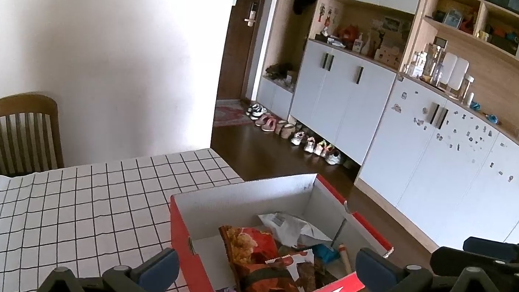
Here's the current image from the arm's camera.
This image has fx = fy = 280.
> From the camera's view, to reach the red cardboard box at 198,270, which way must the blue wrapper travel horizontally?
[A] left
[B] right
[A] left
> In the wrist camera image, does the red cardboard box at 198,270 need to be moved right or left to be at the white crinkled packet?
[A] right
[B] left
[A] right
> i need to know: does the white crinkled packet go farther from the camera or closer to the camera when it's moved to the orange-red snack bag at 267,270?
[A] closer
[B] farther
[A] closer
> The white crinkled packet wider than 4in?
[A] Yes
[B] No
[B] No
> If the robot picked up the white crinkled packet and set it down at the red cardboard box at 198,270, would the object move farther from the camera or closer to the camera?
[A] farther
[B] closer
[B] closer
